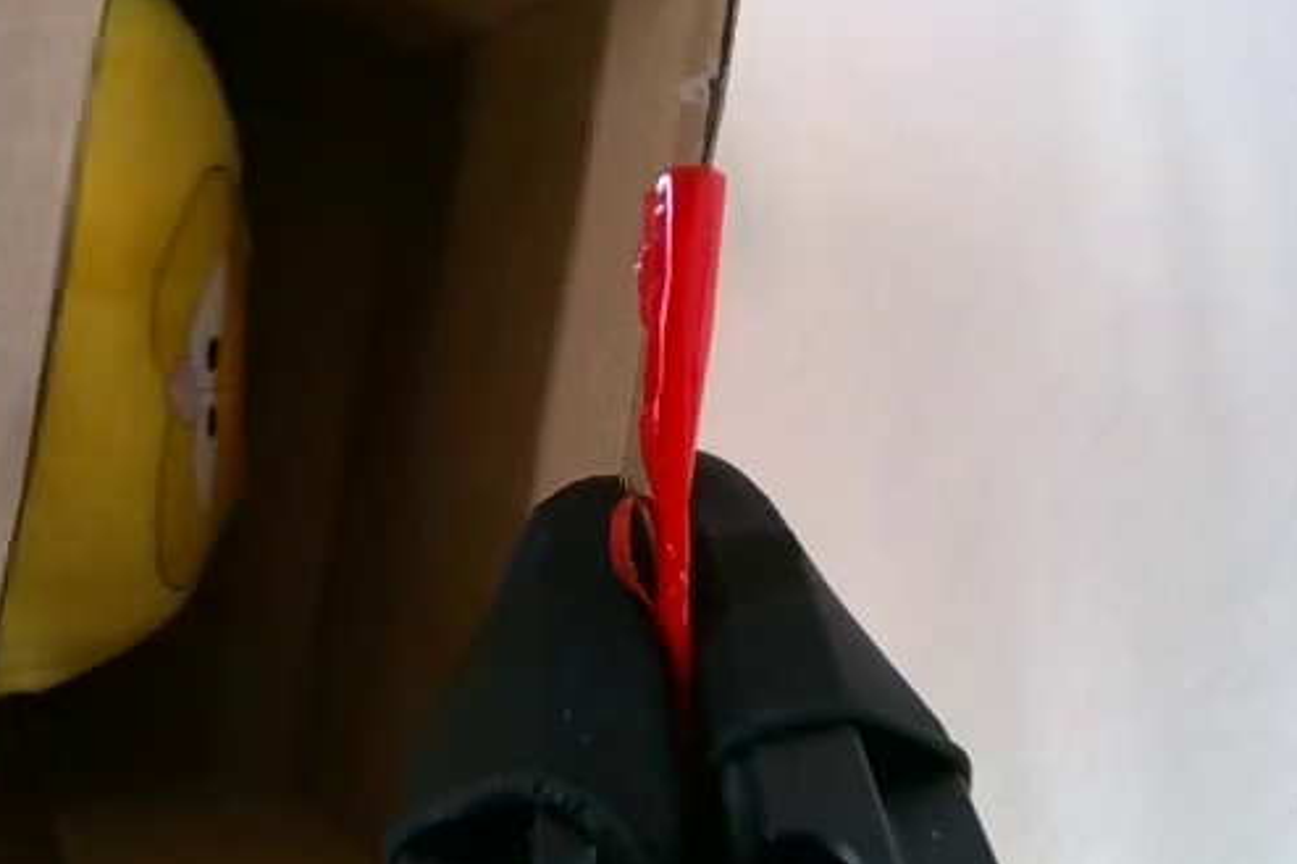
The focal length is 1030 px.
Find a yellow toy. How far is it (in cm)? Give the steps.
Pixel: (161, 447)
Edge pixels: (102, 660), (205, 57)
Size in the image = sqrt((205 - 102)^2 + (660 - 57)^2) = 612 px
Real size: about 7.2 cm
Distance from the camera = focal length * real size / size in the image = 1030 * 7.2 / 612 = 12.1 cm
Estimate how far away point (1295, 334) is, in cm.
18.9
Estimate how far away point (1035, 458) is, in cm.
19.5
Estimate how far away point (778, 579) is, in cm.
6.9
